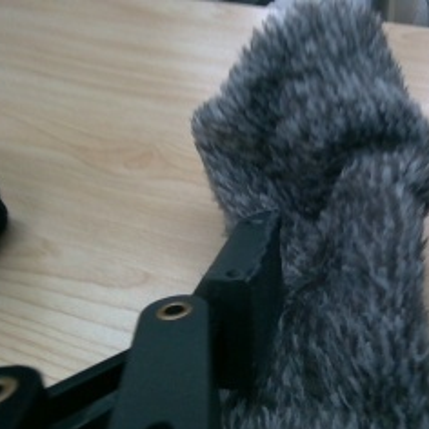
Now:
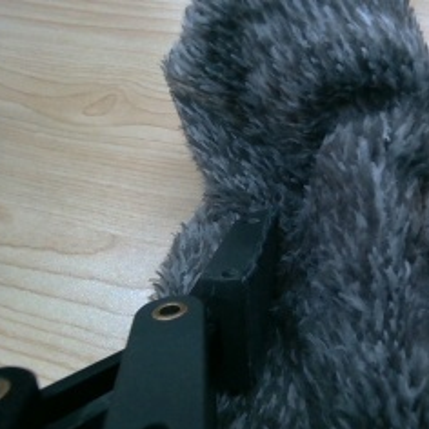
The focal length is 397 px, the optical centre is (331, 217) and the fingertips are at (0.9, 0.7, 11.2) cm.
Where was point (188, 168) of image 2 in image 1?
[212, 218]
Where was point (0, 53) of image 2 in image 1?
[56, 110]
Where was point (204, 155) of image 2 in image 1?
[228, 194]
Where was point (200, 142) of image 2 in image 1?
[225, 183]
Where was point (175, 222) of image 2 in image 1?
[200, 265]
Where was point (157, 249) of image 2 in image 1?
[183, 287]
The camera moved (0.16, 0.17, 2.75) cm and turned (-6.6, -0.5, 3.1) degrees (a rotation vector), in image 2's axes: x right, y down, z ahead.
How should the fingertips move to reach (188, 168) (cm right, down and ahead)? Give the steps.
Same point in image 1: (212, 218)
Lens distortion: small
With the camera's turn undone = (212, 218) rotated by (6.6, 0.5, -3.1) degrees = (214, 179)
Parallax in x = 214 − 188 = 26 px
Pixels from centre = 214 − 331 = -117 px
Depth = (focal length × move right − pixels from centre × move ahead) ÷ parallax = (397 × 0.16 − (-117) × 2.75) ÷ 26 = (63.52 − (-321.75)) ÷ 26 = 385.27 ÷ 26 = 14.8 cm
Right of the camera = (x − centre x) × depth ÷ focal length = (188 − 331) × 14.8 ÷ 397 = -5.3 cm
Down from the camera = (y − centre y) × depth ÷ focal length = (168 − 217) × 14.8 ÷ 397 = -1.8 cm
Offset = (right, down, depth) − fingertips = (-5.3, -1.8, 14.8) − (0.9, 0.7, 11.2) = (-6.2, -2.5, 3.6) cm
Is that point where the fingertips would close? no
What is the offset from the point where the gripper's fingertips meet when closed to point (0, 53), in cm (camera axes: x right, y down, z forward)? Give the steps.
Same point in image 1: (56, 110)
Lens distortion: small
With the camera's turn undone = (56, 110) rotated by (6.6, 0.5, -3.1) degrees = (44, 76)
Parallax in x = 44 − 0 = 44 px
Pixels from centre = 44 − 331 = -287 px
Depth = (focal length × move right − pixels from centre × move ahead) ÷ parallax = (397 × 0.16 − (-287) × 2.75) ÷ 44 = (63.52 − (-789.25)) ÷ 44 = 852.77 ÷ 44 = 19.4 cm
Right of the camera ≈ -16.3 cm
Down from the camera ≈ -8.1 cm
Offset = (right, down, depth) − fingertips = (-16.3, -8.1, 19.4) − (0.9, 0.7, 11.2) = (-17.2, -8.8, 8.2) cm
Is that point where the fingertips would close? no
